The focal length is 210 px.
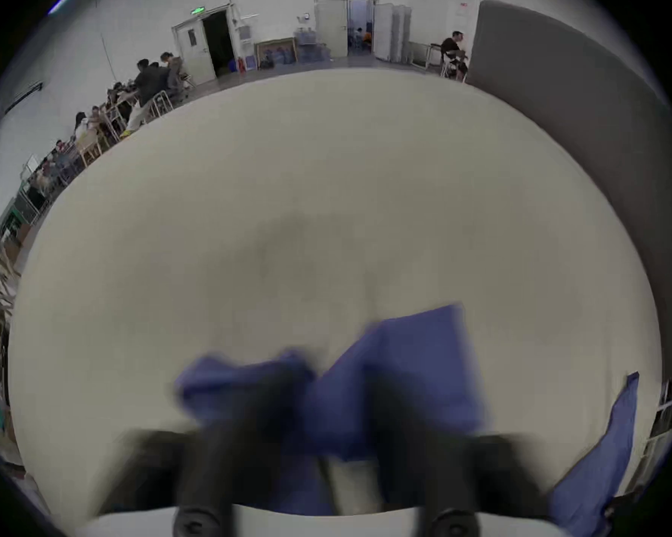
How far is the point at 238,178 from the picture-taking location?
0.220 metres

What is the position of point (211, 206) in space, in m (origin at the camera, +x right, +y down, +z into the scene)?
(-0.137, -0.071, 0.207)

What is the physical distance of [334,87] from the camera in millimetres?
371

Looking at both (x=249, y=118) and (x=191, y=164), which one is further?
(x=249, y=118)

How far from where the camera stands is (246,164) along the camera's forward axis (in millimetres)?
229

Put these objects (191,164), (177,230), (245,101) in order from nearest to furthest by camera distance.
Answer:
(177,230) → (191,164) → (245,101)

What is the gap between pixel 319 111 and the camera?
287 millimetres

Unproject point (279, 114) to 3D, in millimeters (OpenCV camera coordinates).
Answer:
(-91, -257, 290)

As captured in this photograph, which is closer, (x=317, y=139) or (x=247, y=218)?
(x=247, y=218)

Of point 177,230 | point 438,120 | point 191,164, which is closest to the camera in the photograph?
point 177,230

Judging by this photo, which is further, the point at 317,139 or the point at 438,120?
the point at 438,120

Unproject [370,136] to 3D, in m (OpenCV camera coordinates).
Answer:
(0.046, -0.172, 0.245)

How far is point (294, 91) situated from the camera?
0.362m

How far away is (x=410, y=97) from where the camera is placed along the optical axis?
346 millimetres

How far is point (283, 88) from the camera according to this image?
388 millimetres

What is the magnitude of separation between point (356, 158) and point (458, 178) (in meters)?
0.124

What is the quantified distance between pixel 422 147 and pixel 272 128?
0.691 ft

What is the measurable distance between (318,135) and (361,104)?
0.149 meters

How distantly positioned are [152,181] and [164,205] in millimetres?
84

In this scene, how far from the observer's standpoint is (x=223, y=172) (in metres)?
0.226

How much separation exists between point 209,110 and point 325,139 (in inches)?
14.66

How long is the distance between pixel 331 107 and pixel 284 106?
0.289ft
